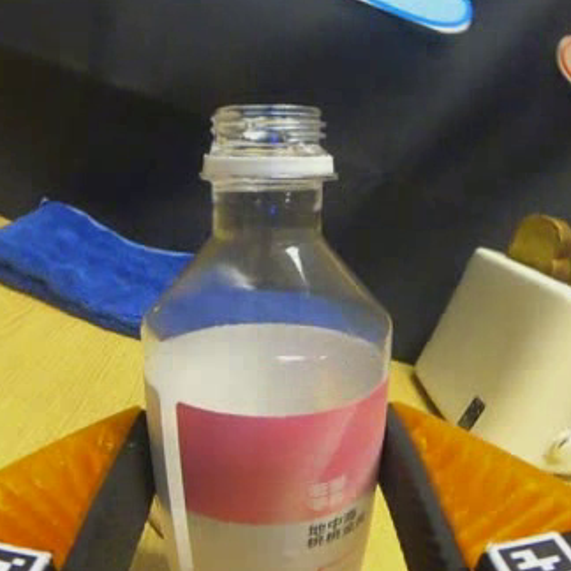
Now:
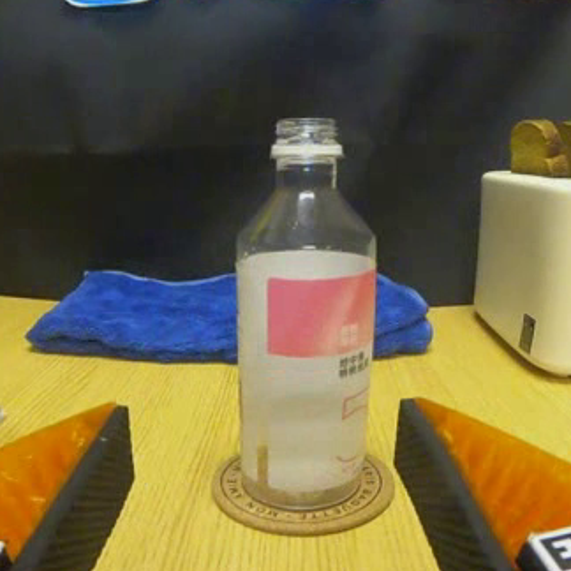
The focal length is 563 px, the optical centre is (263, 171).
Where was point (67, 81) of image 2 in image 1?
[107, 6]
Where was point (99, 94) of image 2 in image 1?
[134, 30]
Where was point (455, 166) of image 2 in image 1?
[450, 229]
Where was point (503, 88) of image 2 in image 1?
[523, 171]
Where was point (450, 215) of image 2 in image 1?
[426, 273]
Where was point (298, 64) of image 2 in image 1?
[348, 73]
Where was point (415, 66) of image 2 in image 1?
[453, 116]
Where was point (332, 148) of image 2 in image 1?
moved
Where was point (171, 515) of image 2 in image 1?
hidden
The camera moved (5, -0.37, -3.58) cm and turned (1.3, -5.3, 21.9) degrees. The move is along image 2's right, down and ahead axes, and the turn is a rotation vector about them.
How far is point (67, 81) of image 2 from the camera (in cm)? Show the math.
Match in image 1: (107, 6)
Lens distortion: too large to triangulate
Depth by eye ≈ 59.5 cm
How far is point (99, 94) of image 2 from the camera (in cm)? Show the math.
Match in image 1: (134, 30)
Lens distortion: too large to triangulate
Depth by eye ≈ 59.5 cm
